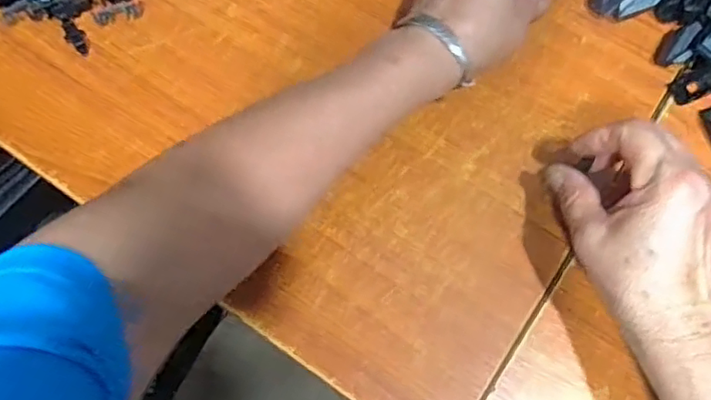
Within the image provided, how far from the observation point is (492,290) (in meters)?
0.379

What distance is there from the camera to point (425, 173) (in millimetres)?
409

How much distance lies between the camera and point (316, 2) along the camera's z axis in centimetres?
45.8

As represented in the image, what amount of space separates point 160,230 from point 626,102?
32.0cm

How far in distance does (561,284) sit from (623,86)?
154 mm

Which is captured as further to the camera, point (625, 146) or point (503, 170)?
point (503, 170)

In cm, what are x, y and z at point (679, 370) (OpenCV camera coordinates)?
(15.5, 8.2, 27.4)

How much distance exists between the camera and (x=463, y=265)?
1.267 ft

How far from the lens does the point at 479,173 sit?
0.405 meters

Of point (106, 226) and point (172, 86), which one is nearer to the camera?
point (106, 226)

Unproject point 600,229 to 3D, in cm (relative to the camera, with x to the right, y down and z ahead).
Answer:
(13.2, 1.6, 31.1)

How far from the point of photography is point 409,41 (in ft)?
1.144

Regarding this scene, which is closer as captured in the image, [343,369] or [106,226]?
[106,226]

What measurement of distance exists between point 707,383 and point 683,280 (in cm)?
5.0

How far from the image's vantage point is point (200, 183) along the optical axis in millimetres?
296

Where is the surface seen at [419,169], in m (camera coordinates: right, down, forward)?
(0.045, -0.021, 0.409)

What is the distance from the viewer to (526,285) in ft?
1.239

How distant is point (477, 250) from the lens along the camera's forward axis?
1.275ft

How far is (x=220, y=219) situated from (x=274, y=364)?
20.9 centimetres

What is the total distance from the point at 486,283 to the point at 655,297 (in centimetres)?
11.5

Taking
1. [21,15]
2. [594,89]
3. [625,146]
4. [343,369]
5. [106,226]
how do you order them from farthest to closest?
1. [21,15]
2. [594,89]
3. [343,369]
4. [625,146]
5. [106,226]

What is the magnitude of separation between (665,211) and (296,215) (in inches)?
7.54

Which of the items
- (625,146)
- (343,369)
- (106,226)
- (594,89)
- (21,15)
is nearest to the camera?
(106,226)
